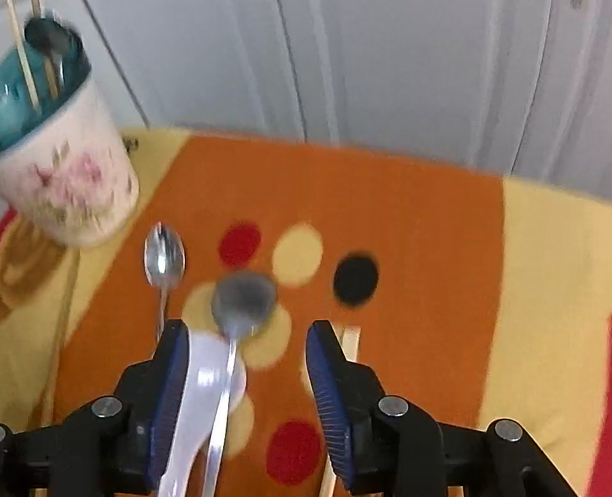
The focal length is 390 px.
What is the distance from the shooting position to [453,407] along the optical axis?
18.3 cm

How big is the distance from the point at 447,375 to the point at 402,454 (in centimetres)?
14.0

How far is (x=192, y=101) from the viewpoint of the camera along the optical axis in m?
0.844

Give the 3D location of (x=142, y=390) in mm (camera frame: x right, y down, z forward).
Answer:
(-36, 33, 79)

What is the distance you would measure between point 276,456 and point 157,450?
132 mm

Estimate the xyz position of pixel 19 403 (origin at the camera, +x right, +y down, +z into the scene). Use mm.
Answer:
(-191, 112, 202)

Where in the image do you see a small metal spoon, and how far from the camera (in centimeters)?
(164,259), 24.5 centimeters

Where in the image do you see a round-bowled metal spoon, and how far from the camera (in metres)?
(243, 297), 0.231 metres

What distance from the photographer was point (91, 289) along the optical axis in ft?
0.820

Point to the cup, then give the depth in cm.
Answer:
(58, 169), 20.7 cm

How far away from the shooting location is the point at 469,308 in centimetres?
21.2

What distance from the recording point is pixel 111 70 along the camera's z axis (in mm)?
787

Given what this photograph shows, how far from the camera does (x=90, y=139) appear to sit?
0.716ft

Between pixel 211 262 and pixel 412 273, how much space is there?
0.417ft

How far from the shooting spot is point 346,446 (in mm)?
77

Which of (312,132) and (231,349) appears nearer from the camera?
(231,349)

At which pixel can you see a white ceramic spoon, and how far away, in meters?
(201, 392), 0.197 meters

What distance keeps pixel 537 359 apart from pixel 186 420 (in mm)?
197

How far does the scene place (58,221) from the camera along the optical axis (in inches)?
9.33

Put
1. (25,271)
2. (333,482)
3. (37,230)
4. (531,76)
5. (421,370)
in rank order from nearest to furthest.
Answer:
(333,482)
(421,370)
(25,271)
(37,230)
(531,76)

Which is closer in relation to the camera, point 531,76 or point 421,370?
point 421,370
